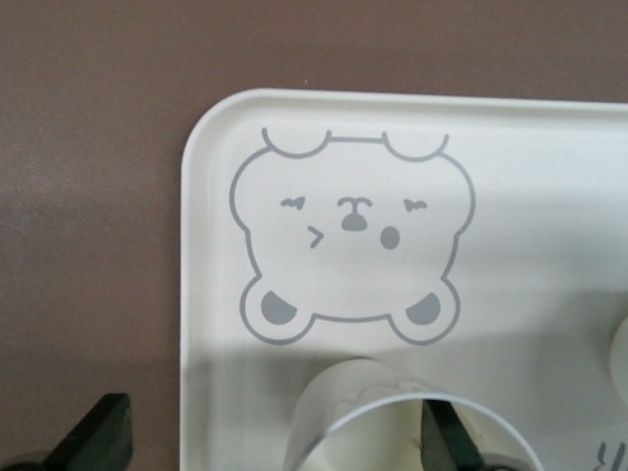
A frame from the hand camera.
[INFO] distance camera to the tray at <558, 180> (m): 0.213
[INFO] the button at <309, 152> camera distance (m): button not visible
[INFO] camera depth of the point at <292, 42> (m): 0.206
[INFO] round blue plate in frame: 0
